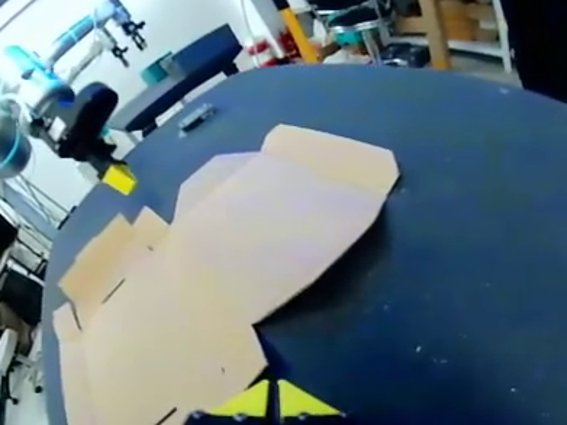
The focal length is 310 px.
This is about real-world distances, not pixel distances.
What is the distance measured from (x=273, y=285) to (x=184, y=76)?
4.377 feet

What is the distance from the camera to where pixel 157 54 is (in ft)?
8.838

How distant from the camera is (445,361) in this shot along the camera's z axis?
0.433 ft

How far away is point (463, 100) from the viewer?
0.955ft

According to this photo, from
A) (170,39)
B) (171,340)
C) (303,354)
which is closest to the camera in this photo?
(303,354)

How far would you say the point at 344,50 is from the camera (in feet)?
7.960

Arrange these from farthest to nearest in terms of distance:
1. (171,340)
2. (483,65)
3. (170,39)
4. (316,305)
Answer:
(170,39) → (483,65) → (171,340) → (316,305)

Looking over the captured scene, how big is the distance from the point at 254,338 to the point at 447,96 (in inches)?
13.23

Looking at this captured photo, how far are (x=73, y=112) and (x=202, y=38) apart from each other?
1.194 m

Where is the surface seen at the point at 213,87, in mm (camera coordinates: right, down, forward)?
(-190, -362, 801)

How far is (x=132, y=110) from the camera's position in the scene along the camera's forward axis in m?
1.425

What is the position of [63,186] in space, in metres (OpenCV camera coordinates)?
(-2.187, -0.367, 2.470)

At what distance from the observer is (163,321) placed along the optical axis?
0.796ft

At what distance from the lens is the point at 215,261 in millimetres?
266

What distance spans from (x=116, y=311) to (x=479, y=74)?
2.472 m

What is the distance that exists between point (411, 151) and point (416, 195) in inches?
2.40

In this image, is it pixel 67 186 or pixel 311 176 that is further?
pixel 67 186

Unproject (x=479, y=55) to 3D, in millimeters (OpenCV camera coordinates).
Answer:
(1633, -1410, 1931)

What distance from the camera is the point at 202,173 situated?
1.193ft

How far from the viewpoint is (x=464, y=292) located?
155mm

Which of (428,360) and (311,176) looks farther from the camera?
(311,176)

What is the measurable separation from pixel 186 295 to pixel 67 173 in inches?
120.44

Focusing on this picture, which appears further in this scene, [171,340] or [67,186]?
[67,186]
